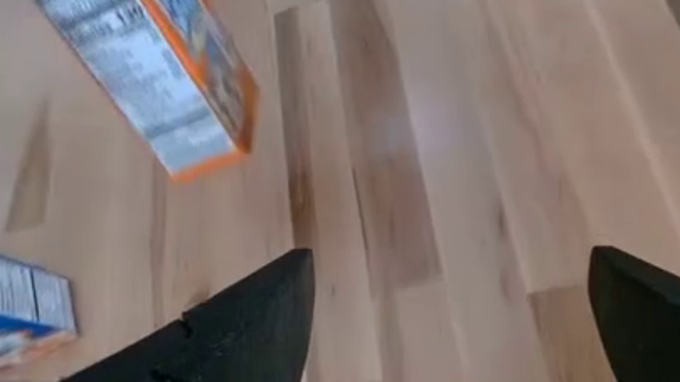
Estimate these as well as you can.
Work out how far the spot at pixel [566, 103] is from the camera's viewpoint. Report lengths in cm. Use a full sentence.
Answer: The spot at pixel [566, 103] is at a depth of 33 centimetres.
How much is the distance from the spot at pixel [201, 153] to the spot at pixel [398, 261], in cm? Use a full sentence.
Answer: The direct distance between the spot at pixel [201, 153] and the spot at pixel [398, 261] works out to 13 centimetres.
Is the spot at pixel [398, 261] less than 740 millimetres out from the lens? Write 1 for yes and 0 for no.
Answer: 1
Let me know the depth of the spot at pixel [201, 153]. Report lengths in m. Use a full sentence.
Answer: In camera coordinates, the spot at pixel [201, 153] has a depth of 0.29 metres.
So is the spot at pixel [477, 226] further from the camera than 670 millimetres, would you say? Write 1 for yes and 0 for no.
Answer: 0
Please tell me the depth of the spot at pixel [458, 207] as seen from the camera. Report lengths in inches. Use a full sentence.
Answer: The camera is separated from the spot at pixel [458, 207] by 13 inches.
